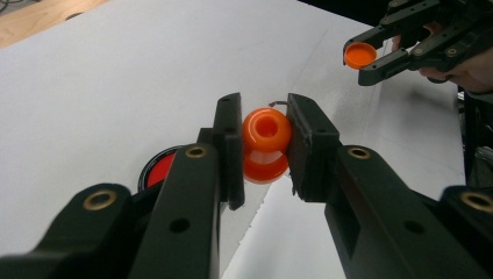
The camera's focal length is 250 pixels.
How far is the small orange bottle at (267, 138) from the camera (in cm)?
10.0
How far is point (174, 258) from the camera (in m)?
0.042
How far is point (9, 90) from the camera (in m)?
0.240
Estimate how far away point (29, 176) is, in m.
0.194
